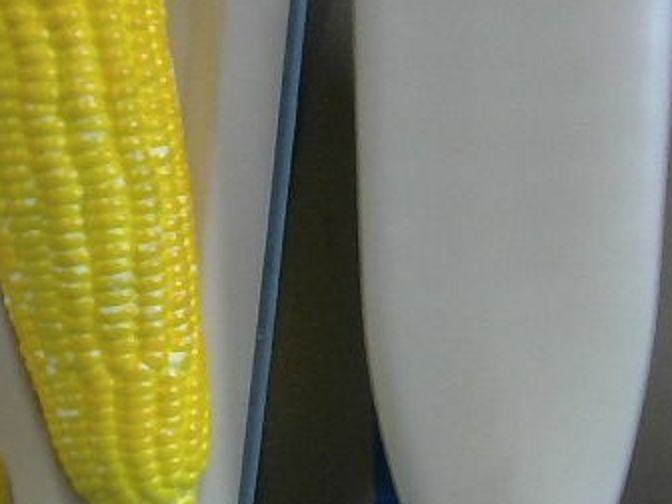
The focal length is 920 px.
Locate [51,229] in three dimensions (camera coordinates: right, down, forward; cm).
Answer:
(-6.5, -0.5, 21.8)

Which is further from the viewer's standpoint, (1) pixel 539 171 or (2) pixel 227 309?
(2) pixel 227 309

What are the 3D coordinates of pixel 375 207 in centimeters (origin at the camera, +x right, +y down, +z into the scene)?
(0.5, -0.5, 10.6)

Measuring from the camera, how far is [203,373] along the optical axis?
0.810 ft

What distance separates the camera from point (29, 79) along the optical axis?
21.0 cm

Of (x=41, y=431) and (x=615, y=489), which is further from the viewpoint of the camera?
(x=41, y=431)

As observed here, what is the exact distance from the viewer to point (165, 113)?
22.6cm

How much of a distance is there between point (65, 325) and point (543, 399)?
0.15 metres

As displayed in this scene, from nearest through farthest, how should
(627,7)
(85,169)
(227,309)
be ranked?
(627,7) → (85,169) → (227,309)

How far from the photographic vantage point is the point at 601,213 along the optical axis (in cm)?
10.0

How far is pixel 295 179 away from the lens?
0.860 feet

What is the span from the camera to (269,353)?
269 mm

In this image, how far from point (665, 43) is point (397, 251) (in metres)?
0.04

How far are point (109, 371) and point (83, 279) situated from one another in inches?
0.94

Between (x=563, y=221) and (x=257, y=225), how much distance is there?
6.58 inches

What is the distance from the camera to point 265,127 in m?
0.26

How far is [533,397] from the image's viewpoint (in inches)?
4.01

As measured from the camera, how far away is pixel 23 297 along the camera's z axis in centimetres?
22.8

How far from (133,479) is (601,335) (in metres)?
0.17

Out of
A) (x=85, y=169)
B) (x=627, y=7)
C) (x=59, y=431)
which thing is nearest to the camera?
(x=627, y=7)

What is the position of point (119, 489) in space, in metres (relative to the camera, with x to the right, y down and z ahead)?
(-0.055, 0.060, 0.240)

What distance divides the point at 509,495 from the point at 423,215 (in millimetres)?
33
